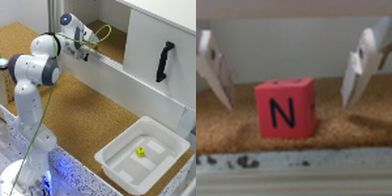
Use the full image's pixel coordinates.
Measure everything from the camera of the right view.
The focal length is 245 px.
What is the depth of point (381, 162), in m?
0.135
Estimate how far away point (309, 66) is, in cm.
42.5
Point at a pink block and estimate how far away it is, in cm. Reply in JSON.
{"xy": [285, 111], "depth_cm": 15.1}
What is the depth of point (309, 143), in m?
0.147
